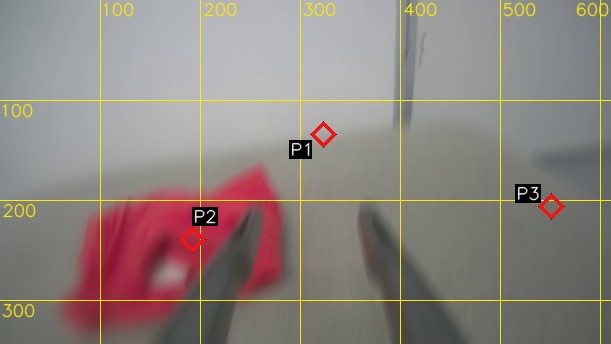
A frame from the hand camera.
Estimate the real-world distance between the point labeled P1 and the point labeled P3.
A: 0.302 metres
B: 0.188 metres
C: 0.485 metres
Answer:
C
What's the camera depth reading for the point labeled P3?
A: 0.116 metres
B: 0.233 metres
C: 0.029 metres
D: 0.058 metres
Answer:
B
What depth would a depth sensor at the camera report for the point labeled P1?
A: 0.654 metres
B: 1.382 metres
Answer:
A
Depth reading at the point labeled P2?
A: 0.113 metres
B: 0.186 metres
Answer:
B
